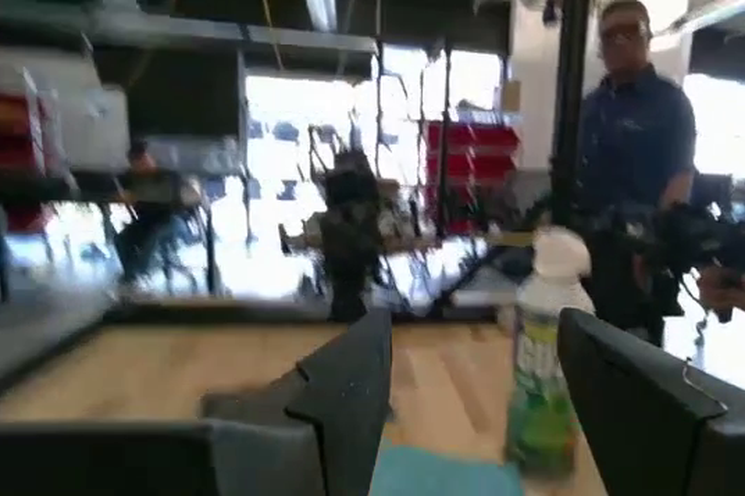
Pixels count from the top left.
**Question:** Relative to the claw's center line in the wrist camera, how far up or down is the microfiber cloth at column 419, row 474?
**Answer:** 9.2 in down

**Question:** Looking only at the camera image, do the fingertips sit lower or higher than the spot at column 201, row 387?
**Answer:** Higher

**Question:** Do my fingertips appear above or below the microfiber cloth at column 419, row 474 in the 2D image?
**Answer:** Above

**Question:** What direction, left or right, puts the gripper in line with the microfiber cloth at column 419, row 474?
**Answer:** Left

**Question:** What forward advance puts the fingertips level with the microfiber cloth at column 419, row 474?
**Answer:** Roughly 7.1 in

